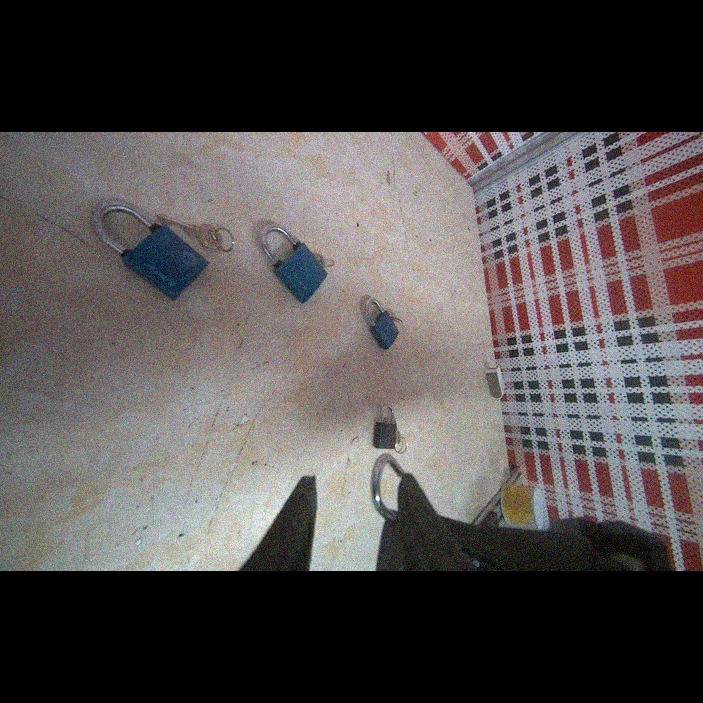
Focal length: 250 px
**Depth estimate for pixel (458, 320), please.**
It's 50.8 centimeters away.

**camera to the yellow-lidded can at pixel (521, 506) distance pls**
Its depth is about 51.4 centimeters.

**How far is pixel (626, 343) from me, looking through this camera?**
About 51.3 centimeters.

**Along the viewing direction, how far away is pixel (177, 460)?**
Around 17.3 centimeters.

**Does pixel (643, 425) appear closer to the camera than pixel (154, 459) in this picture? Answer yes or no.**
no

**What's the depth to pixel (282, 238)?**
That's 24.9 centimeters.

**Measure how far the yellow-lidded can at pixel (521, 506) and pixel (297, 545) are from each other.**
That's roughly 62.6 centimeters.

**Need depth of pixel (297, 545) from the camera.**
Roughly 6.7 centimeters from the viewpoint.

